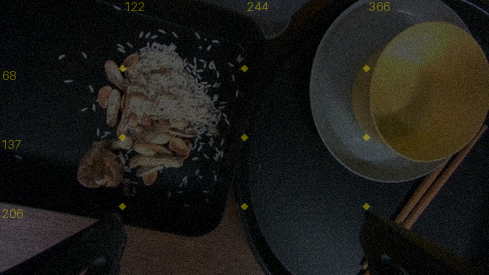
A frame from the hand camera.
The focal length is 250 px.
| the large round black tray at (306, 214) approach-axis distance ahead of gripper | 13.0 cm |
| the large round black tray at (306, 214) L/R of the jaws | Right |
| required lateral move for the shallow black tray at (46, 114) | Left |
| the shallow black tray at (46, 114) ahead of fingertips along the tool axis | 13.5 cm |
